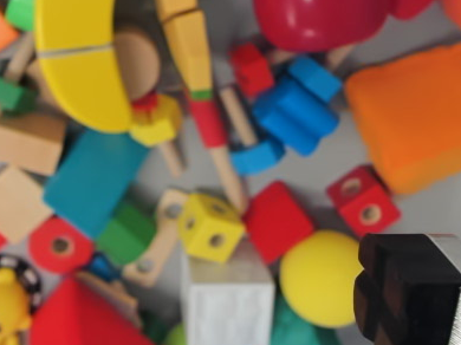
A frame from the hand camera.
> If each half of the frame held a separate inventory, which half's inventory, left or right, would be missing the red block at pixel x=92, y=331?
Right.
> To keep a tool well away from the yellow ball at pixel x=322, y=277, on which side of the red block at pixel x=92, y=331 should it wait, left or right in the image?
Left.
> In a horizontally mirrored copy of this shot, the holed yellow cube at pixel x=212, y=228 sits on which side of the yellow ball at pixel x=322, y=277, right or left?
Right.
